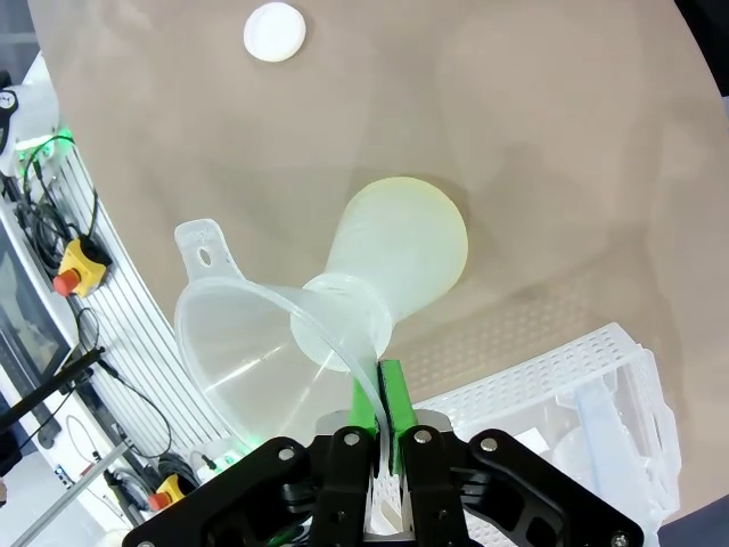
(1) What depth would a depth sensor at the camera report for the spot at (56, 271)? A rough figure will do. Spell it out.
Solution: sixty-six centimetres
(2) What depth would a depth sensor at the camera report for the spot at (345, 111)? A rough figure will do. Spell it out.
Solution: thirty-one centimetres
(3) What depth would a depth sensor at the camera report for the spot at (67, 435)? A rough figure will do. Spell it out.
Solution: eighty-three centimetres
(4) What depth would a depth sensor at the camera report for the spot at (238, 354)? A rough figure will do. Spell it out.
Solution: seventeen centimetres
